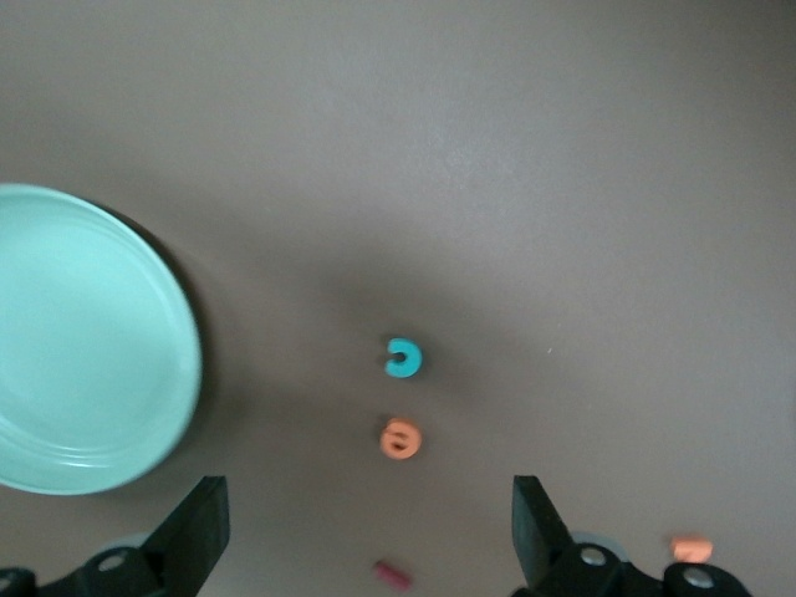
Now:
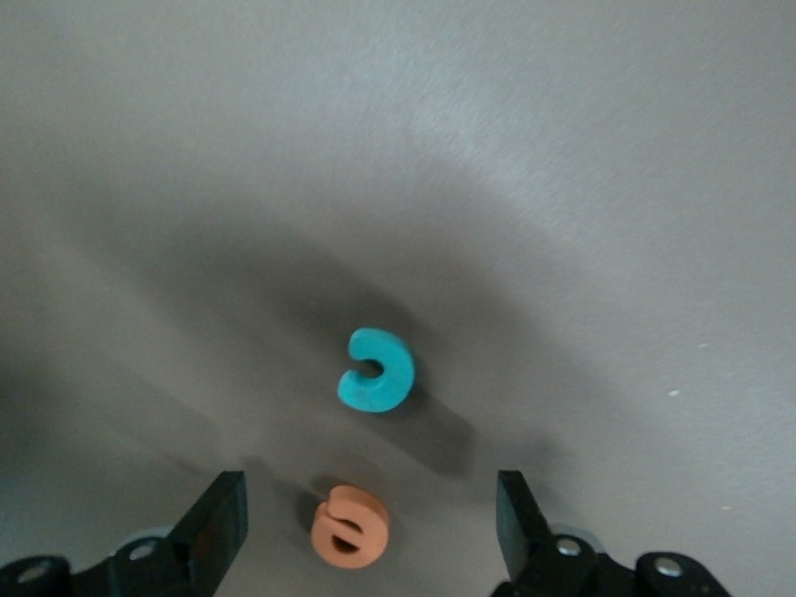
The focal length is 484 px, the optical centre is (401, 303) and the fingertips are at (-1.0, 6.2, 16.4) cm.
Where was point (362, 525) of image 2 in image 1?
[406, 435]
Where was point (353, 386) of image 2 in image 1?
[393, 366]
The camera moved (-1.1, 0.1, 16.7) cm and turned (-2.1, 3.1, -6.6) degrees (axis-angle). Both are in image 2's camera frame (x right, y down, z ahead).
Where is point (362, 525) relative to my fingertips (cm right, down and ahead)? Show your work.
In image 1: (406, 435)
Lens distortion: small
With the camera's turn undone = (406, 435) rotated by (2.1, -3.1, 6.6) degrees = (366, 415)
Disparity in y = 415 - 525 = -110 px
Pixels from centre = 415 - 303 = 112 px
Depth = (focal length · move down - pixels from centre · move ahead) / disparity = (484 · 0.1 - 112 · 16.7) / (-110) = (48.4 - 1870.4) / (-110) = -1822 / (-110) = 16.6 cm
Right of the camera = (x - centre x) · depth / focal length = (362 - 401) · 16.6 / 484 = -1.3 cm
Down from the camera = (y - centre y) · depth / focal length = (525 - 303) · 16.6 / 484 = 7.6 cm
From the fingertips = (right, down, depth) - fingertips = (-1.3, 7.6, 16.6) - (-1.0, 6.2, 16.4) = (-0.3, 1.4, 0.2) cm
Is that point where the fingertips would close? maybe
